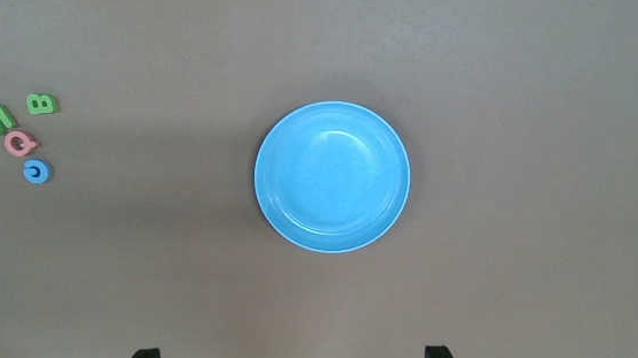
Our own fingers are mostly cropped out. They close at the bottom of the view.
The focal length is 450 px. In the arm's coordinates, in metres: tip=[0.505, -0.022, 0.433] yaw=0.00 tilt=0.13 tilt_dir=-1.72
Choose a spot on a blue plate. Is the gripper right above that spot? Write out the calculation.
Blue plate: at (332, 176)
Going straight down, the gripper lands at: (317, 160)
Gap right in the image ≈ 0.019 m
Gap up in the image ≈ -0.022 m
Image right, in the arm's axes = (cos(yaw), sin(yaw)) = (cos(0.00), sin(0.00)) = (1.000, 0.000)
Image up, in the arm's axes = (-sin(yaw), cos(yaw)) = (0.000, 1.000)
Move = gap right · image right + gap up · image up = 0.019 · (1.000, 0.000) + (-0.022) · (0.000, 1.000) = (0.019, -0.022) m
Goal = tip + move = (0.505, -0.022) + (0.019, -0.022) = (0.524, -0.044) m
Distance to move = √(0.019² + (-0.022)²) = 0.029 m
Lined up (within 0.02 m)? 0.029 ≥ 0.02, so no
